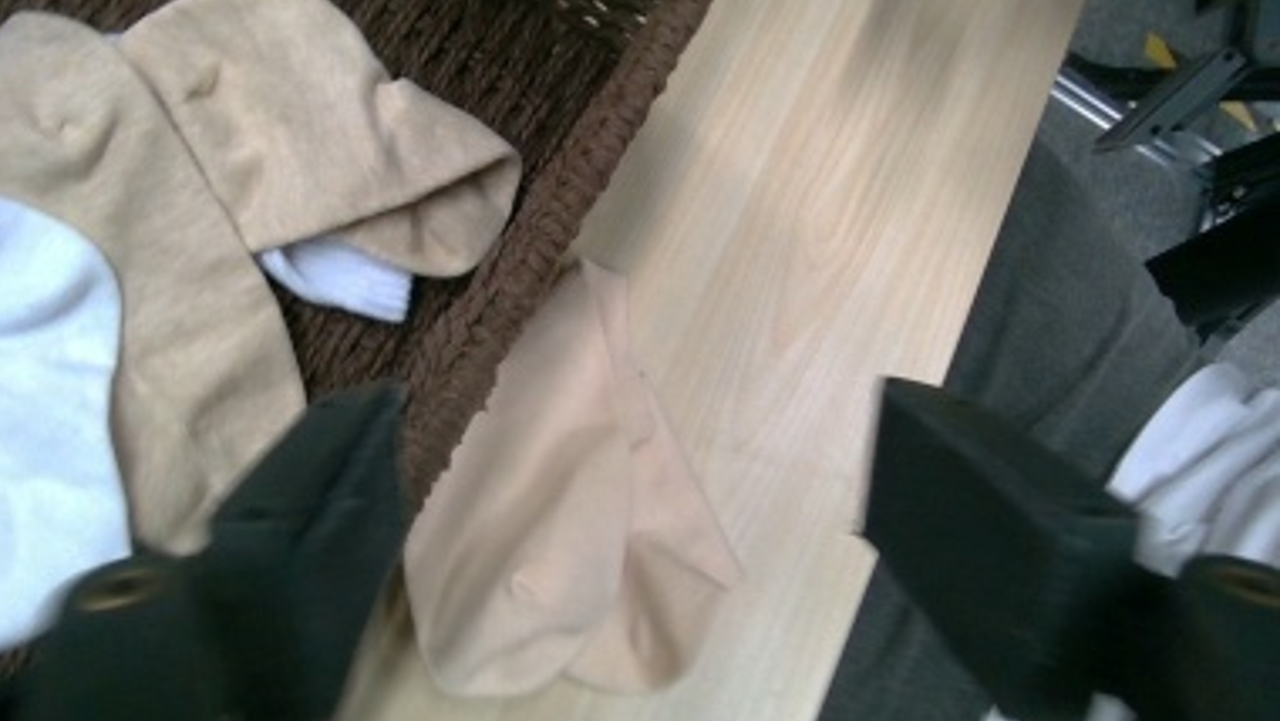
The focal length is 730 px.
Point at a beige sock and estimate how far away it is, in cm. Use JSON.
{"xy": [335, 153], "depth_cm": 22.0}
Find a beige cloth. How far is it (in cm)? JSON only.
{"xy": [574, 567], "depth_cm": 25.2}
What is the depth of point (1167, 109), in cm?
24.5
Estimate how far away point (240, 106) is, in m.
0.23
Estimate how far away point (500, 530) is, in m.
0.25
